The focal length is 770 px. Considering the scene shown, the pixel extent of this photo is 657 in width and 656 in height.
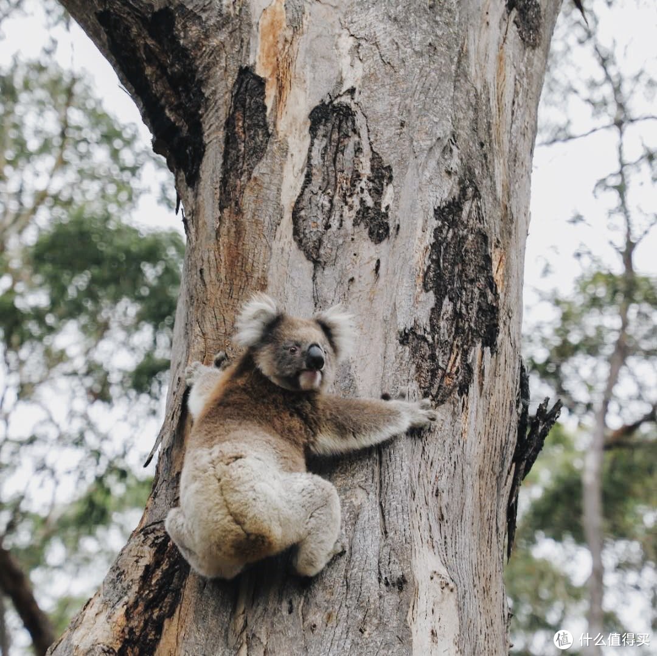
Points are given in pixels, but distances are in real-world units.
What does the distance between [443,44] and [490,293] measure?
1513 mm

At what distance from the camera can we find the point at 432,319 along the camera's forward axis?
143 inches

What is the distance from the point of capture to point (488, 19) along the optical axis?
4.73 metres

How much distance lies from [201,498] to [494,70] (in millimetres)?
3061

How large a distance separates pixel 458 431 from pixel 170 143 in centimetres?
248

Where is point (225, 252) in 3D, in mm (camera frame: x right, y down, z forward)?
(-547, -401, 4113)

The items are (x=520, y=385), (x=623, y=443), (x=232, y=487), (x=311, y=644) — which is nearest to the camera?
(x=311, y=644)

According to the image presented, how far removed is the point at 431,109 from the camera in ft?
13.6

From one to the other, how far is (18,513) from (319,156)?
8851 millimetres

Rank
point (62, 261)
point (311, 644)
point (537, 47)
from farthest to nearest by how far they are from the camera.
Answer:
point (62, 261)
point (537, 47)
point (311, 644)

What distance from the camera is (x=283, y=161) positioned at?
4.13 metres

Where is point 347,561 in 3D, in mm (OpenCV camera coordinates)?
(72, 905, 2992)

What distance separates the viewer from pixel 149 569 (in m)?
3.54

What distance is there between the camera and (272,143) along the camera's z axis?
4.20 m

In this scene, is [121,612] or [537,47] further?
[537,47]

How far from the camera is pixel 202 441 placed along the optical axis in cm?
351

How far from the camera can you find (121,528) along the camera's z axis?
1727 cm

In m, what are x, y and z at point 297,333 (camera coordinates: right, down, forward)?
(-0.16, 0.03, 3.93)

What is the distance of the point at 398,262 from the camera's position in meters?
3.74

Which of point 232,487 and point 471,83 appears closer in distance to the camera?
point 232,487

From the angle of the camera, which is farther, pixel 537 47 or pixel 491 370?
pixel 537 47

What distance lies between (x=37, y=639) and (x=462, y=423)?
6196 millimetres

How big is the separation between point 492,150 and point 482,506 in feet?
6.47
